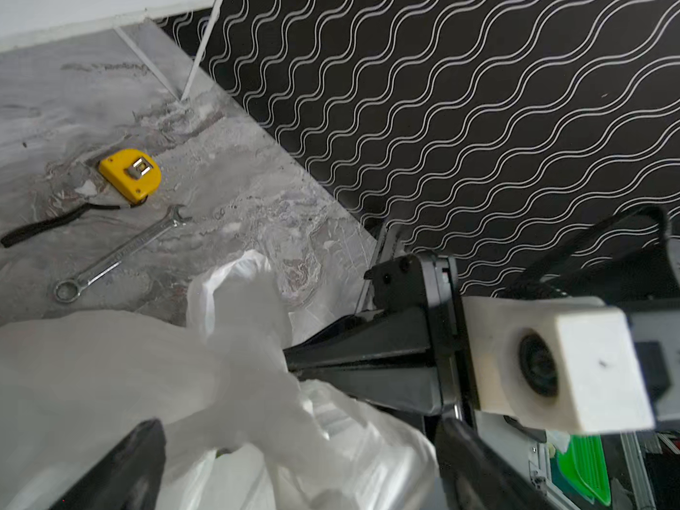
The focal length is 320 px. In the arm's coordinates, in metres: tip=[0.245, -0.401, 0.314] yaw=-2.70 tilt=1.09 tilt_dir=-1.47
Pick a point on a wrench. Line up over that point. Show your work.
Wrench: at (119, 256)
Spot straight below the gripper: (132, 451)
Gap right in the picture ≈ -0.058 m
Gap up in the picture ≈ 0.181 m
Picture right, in the arm's axes = (cos(yaw), sin(yaw)) = (cos(-2.70), sin(-2.70)) = (-0.904, -0.427)
Picture up, in the arm's axes = (-sin(yaw), cos(yaw)) = (0.427, -0.904)
Move = gap right × picture right + gap up × picture up = -0.058 × (-0.904, -0.427) + 0.181 × (0.427, -0.904) = (0.130, -0.139) m
Target = tip + move = (0.245, -0.401) + (0.130, -0.139) = (0.375, -0.540) m
Length of the move = √(0.130² + (-0.139)²) = 0.190 m
Lined up before moving (within 0.02 m)? 0.190 ≥ 0.02, so no
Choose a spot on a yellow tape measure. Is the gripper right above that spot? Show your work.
Yellow tape measure: at (131, 174)
Spot straight below the gripper: (132, 451)
Gap right in the picture ≈ -0.070 m
Gap up in the picture ≈ 0.270 m
Picture right, in the arm's axes = (cos(yaw), sin(yaw)) = (cos(-2.70), sin(-2.70)) = (-0.904, -0.427)
Picture up, in the arm's axes = (-sin(yaw), cos(yaw)) = (0.427, -0.904)
Move = gap right × picture right + gap up × picture up = -0.070 × (-0.904, -0.427) + 0.270 × (0.427, -0.904) = (0.179, -0.214) m
Target = tip + move = (0.245, -0.401) + (0.179, -0.214) = (0.424, -0.615) m
Length of the move = √(0.179² + (-0.214)²) = 0.279 m
Lined up (within 0.02 m)? 0.279 ≥ 0.02, so no
